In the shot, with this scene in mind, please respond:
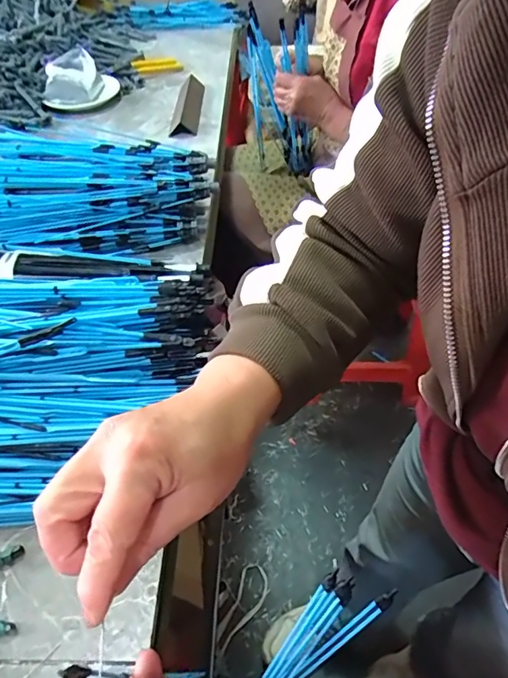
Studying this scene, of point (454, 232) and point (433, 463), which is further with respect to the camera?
point (433, 463)

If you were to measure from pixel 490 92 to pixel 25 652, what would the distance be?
42.4 centimetres

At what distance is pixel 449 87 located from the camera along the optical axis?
7.30 inches

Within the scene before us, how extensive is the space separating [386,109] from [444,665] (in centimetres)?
71.8

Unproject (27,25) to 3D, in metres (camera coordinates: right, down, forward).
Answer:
(-0.459, -0.635, 0.945)

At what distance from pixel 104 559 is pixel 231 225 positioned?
965 mm

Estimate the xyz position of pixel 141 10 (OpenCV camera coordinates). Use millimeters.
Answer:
(-306, -896, 1272)

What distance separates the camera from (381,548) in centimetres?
67.4

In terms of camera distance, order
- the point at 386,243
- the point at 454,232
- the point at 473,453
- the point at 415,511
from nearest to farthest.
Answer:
the point at 454,232, the point at 386,243, the point at 473,453, the point at 415,511

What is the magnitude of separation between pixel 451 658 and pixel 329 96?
90.3cm

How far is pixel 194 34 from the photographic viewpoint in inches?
48.21

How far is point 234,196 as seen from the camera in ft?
3.266

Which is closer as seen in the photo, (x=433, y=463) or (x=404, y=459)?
(x=433, y=463)

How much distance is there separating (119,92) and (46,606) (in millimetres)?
941

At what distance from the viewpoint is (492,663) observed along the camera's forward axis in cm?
55.7

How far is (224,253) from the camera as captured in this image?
1113 mm

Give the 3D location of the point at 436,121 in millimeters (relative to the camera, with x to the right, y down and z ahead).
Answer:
(75, -90, 193)

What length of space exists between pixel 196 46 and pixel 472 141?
1.180 meters

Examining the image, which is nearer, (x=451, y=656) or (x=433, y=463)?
(x=433, y=463)

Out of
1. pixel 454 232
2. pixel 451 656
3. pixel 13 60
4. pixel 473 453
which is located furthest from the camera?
pixel 13 60

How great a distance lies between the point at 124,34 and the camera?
1.203 m

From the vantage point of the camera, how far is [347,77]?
2.585 feet

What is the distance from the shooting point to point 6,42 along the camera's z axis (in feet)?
3.045
